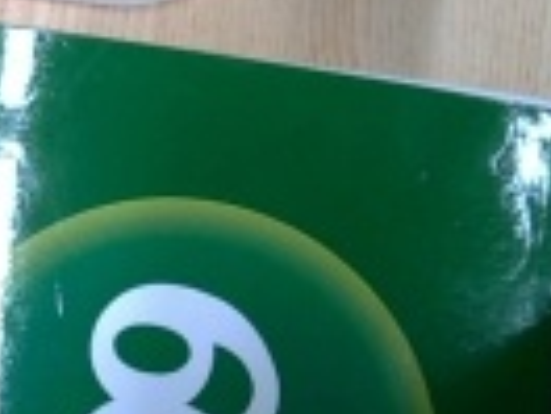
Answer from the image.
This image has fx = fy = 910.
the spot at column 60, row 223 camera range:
86 millimeters.
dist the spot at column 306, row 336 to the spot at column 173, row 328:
13 millimeters.
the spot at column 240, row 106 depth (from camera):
94 millimeters.
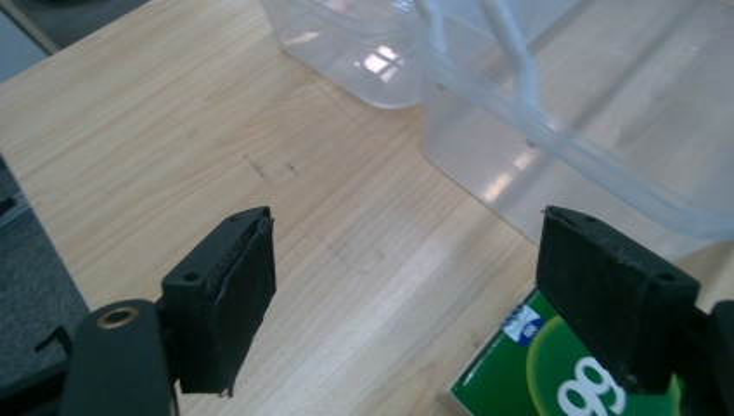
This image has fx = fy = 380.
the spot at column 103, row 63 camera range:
378 millimeters.
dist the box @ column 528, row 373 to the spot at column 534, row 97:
124 millimeters.
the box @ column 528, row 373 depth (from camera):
144 millimeters.
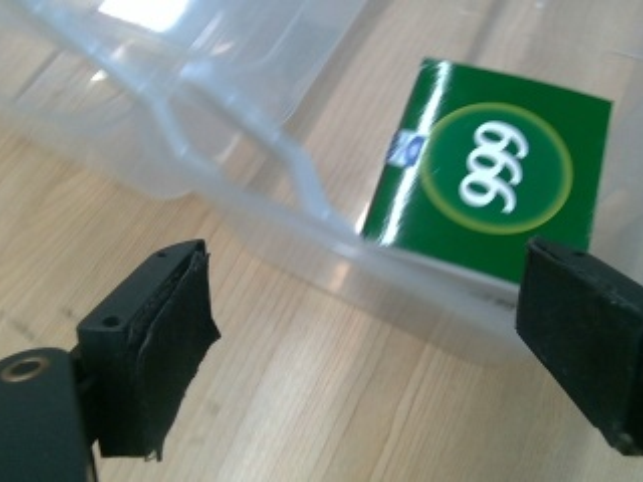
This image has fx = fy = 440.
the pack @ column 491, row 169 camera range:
176 millimeters.
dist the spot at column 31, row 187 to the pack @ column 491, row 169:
276 millimeters.
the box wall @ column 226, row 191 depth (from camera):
254 millimeters.
